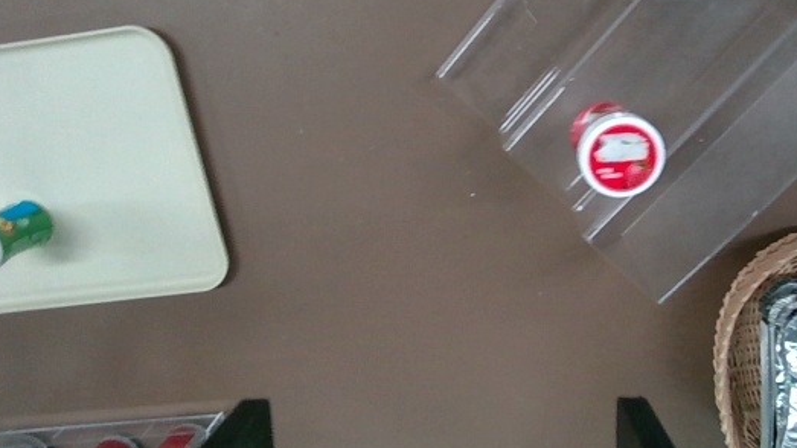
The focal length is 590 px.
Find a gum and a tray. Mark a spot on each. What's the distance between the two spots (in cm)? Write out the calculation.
Gum: pixel (17, 230), depth ≈ 55.7 cm
Tray: pixel (96, 154), depth ≈ 57.5 cm
Difference across the image ≈ 9.8 cm
Depth difference = 57.5 - 55.7 = 1.8 cm
Straight-line distance = √(difference across the image² + depth difference²) = √(9.8² + 1.8²) = 10.0 cm
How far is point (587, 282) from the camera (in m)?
0.594
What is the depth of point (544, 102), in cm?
54.4
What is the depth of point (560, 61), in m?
0.533
